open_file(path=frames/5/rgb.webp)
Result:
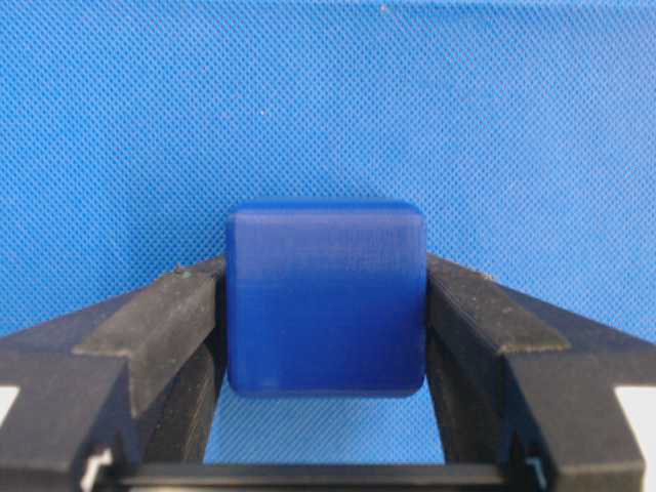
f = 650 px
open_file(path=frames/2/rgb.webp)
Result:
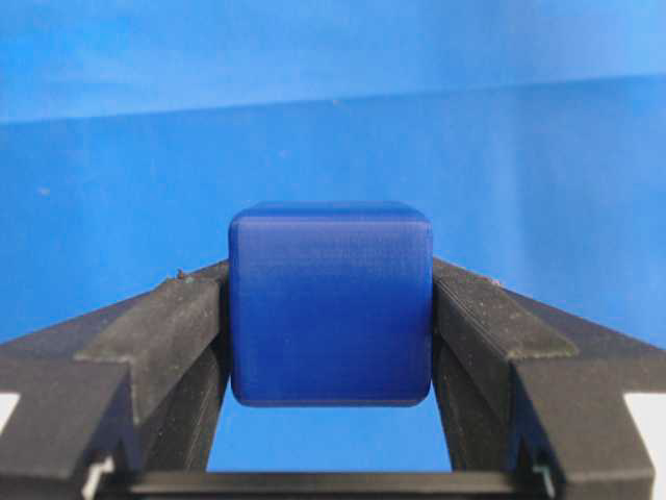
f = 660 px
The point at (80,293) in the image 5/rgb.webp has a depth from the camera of 14.8 cm.
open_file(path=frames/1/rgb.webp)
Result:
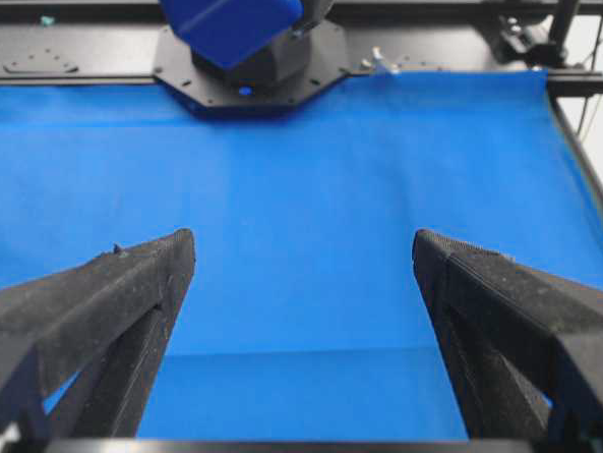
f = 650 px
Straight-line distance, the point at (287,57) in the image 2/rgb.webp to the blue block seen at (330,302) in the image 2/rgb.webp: 26.0 cm.
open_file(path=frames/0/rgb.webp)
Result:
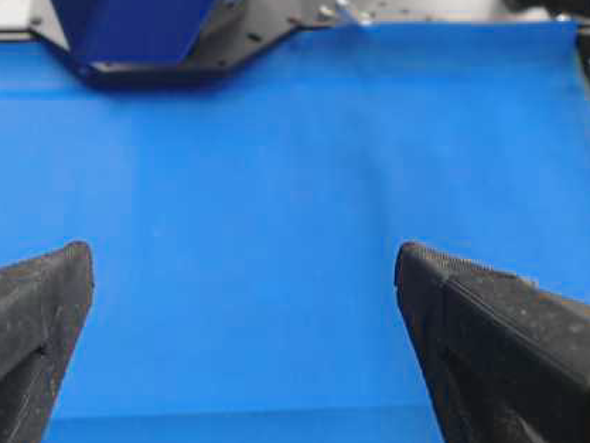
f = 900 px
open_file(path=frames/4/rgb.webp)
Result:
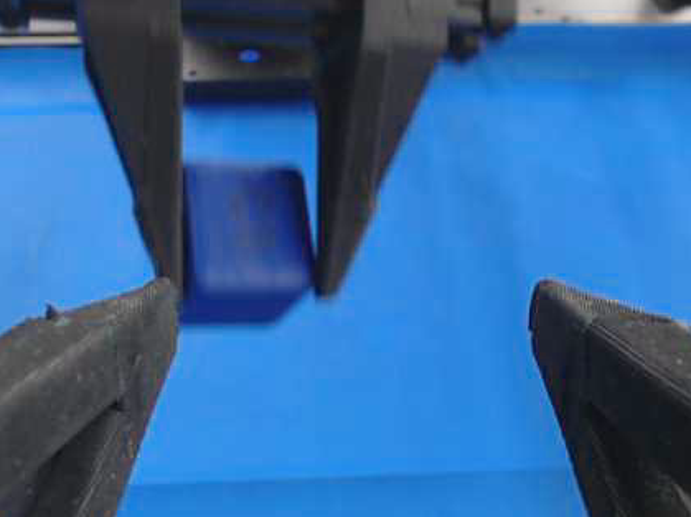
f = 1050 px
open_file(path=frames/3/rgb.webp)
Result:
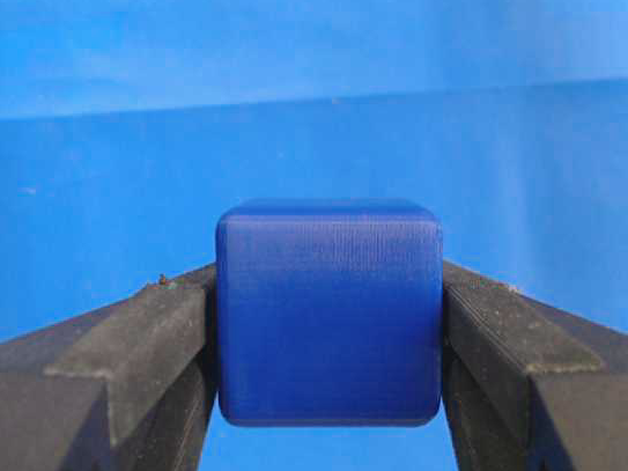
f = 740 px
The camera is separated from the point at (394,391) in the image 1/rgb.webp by 44.6 cm.
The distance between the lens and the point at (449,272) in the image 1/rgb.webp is 13.1 cm.
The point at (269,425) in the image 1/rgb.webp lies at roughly 42.6 cm from the camera.
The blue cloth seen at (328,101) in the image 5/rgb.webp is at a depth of 13.8 cm.
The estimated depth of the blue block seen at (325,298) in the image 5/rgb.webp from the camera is 12.8 cm.
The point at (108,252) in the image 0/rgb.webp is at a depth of 53.2 cm.
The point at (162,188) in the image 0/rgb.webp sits 57.1 cm from the camera.
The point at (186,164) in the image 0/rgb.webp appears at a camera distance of 58.8 cm.
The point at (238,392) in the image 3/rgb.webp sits 13.1 cm from the camera.
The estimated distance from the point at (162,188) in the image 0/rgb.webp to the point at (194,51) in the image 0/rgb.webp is 11.9 cm.
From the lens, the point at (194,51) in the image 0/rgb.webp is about 63.5 cm away.
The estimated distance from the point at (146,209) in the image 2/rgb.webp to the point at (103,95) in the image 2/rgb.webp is 6.7 cm.
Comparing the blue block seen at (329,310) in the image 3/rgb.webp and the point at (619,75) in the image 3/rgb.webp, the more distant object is the point at (619,75) in the image 3/rgb.webp.
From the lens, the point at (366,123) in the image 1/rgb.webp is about 64.3 cm away.
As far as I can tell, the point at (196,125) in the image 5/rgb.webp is 13.8 cm from the camera.
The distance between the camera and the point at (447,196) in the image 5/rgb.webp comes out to 14.2 cm.
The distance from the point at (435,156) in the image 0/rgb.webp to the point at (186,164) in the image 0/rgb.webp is 16.6 cm.
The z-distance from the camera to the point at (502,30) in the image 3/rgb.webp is 38.8 cm.
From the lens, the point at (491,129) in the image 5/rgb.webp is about 14.0 cm away.
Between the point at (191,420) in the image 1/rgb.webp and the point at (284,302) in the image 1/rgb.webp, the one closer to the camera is the point at (191,420) in the image 1/rgb.webp.
